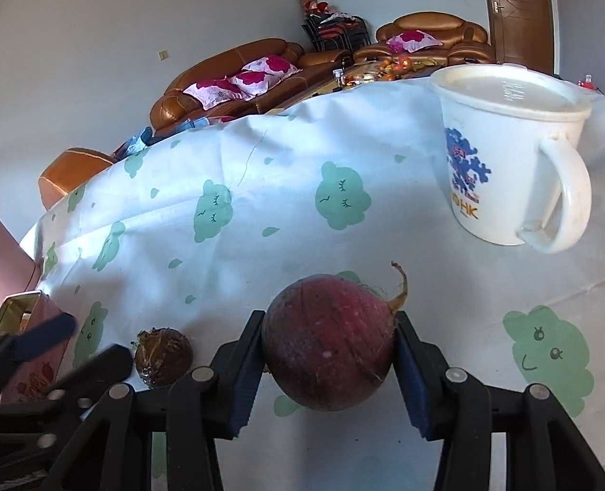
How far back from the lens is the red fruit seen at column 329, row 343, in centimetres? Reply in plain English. 9 centimeters, roughly.
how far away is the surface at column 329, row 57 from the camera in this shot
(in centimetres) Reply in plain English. Roughly 279 centimeters.
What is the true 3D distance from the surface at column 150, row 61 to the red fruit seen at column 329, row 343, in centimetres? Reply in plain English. 300 centimeters or so.
